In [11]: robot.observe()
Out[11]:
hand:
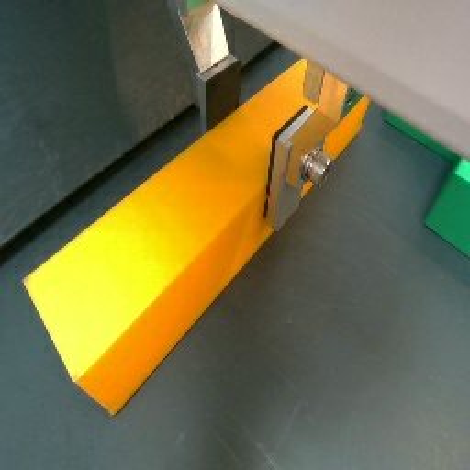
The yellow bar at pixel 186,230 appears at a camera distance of 111 mm.
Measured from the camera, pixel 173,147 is 190 mm away.
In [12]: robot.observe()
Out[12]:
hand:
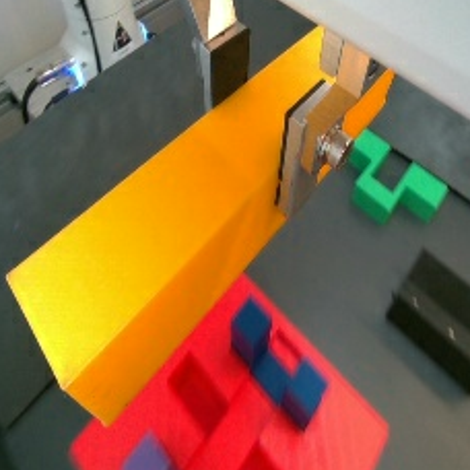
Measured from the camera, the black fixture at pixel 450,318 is 432 mm away.
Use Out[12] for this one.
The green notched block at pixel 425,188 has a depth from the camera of 502 mm.
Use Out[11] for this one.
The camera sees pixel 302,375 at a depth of 123 mm.
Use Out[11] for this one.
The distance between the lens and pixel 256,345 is 129 mm.
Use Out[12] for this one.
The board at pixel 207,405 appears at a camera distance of 379 mm.
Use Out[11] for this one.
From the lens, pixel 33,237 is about 154 mm away.
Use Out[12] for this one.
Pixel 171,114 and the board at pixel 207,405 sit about 304 mm from each other.
